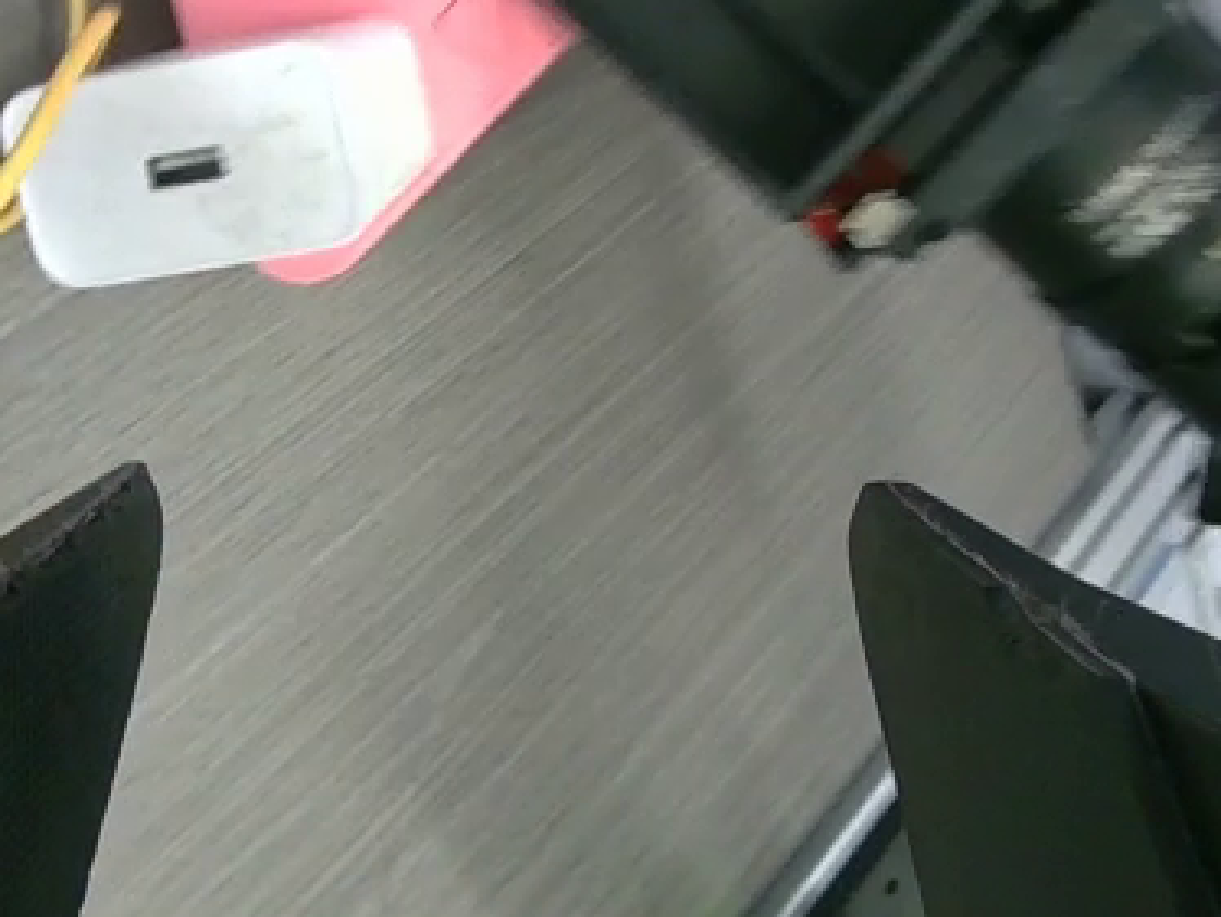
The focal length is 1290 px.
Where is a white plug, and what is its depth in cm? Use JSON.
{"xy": [239, 155], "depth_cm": 18.9}
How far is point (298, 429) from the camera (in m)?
0.294
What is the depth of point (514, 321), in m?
0.331
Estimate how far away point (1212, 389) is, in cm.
24.2
